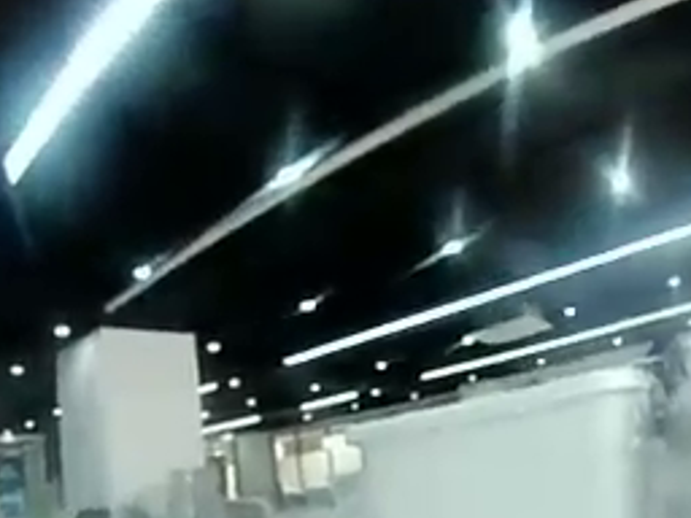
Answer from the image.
Of pixel (287, 233) and pixel (454, 416), the one sitting further away is pixel (287, 233).
Between pixel (414, 163) and pixel (452, 47), the object deeper in the scene is pixel (414, 163).
From the viewpoint of this photo, pixel (39, 211) is 3.42 m away.
Along the camera's viewing axis, pixel (252, 406) is 5.52 m out.
The straight-line distance between pixel (195, 352) and pixel (454, 416) is 5.12 m.
The Euclidean distance from pixel (452, 47) to pixel (252, 406) measures 4.03 m.
Seen from the camera, pixel (195, 352) lies at a depth of 5.49 m.
